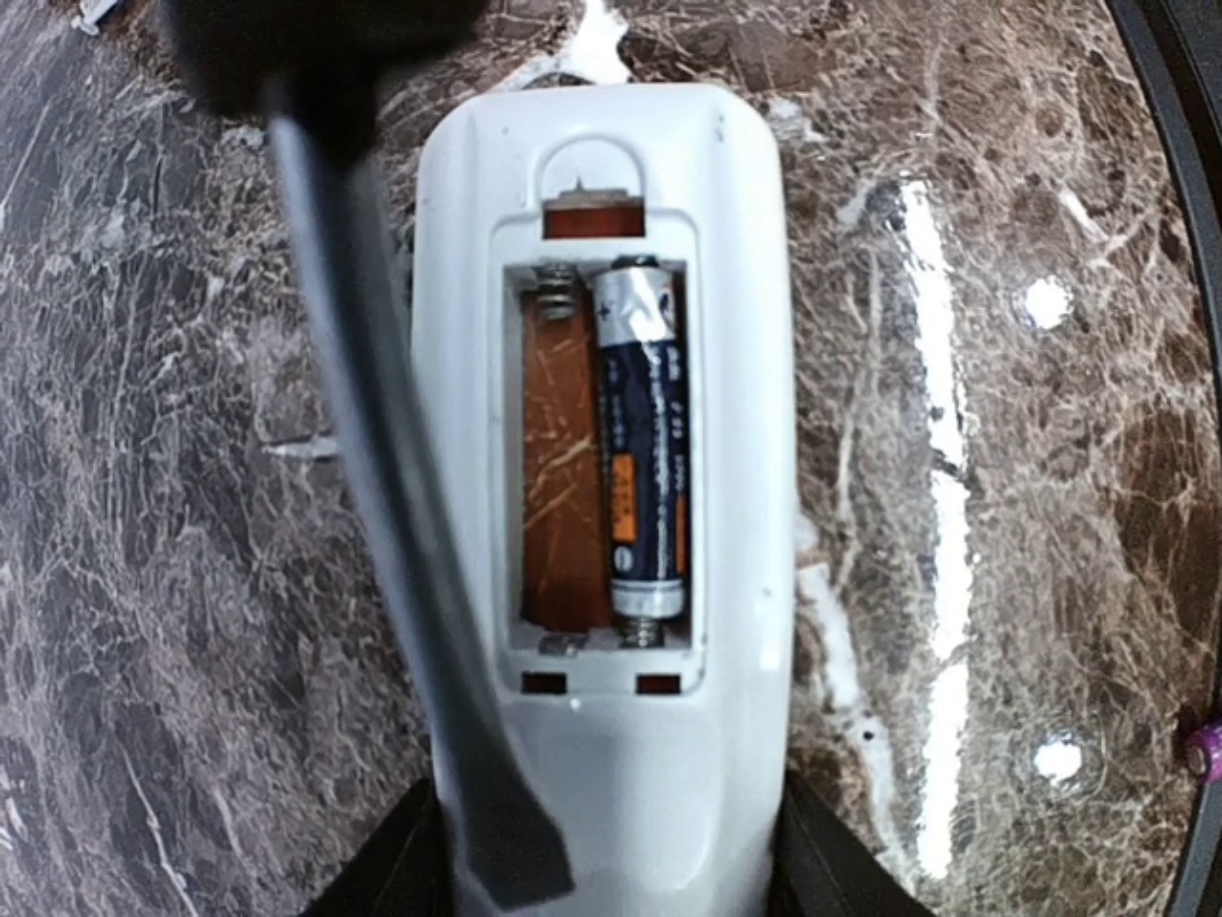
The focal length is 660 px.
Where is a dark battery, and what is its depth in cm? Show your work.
Position in the image: (642, 396)
Opposite edges: (634, 258), (658, 642)
Apparent size = sqrt((658 - 634)^2 + (642 - 258)^2) = 385 px
Actual size ≈ 4.6 cm
Distance = focal length * actual size / apparent size = 660 * 4.6 / 385 = 7.9 cm
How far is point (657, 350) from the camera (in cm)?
7.5
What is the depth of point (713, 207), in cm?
7.4
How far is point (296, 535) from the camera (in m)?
0.116
